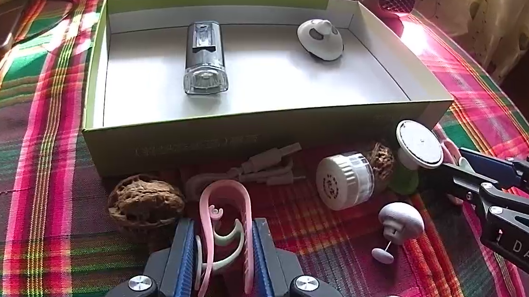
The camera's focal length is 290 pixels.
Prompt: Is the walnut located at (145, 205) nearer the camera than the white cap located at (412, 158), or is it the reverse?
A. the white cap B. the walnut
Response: B. the walnut

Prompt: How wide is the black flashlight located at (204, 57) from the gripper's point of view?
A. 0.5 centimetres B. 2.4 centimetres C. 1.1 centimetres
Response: B. 2.4 centimetres

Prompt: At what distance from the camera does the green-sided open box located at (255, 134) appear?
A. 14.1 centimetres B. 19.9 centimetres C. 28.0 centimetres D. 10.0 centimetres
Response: A. 14.1 centimetres

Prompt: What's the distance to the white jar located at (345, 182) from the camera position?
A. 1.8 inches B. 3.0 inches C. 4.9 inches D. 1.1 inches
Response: C. 4.9 inches

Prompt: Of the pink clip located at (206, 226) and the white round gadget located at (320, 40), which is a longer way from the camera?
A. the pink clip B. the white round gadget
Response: B. the white round gadget

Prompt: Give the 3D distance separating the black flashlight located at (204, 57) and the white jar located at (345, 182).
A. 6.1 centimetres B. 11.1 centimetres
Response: B. 11.1 centimetres

